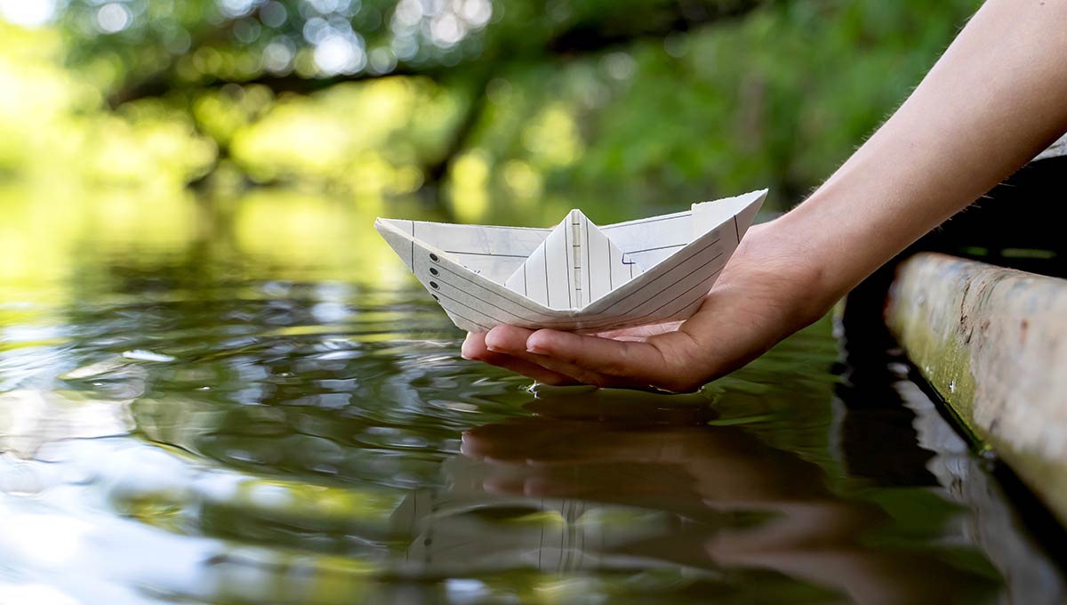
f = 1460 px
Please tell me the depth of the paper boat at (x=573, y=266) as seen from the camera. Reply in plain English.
Around 0.664 m.

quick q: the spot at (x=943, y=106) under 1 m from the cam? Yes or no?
yes

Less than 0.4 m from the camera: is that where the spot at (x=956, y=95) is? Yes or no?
no

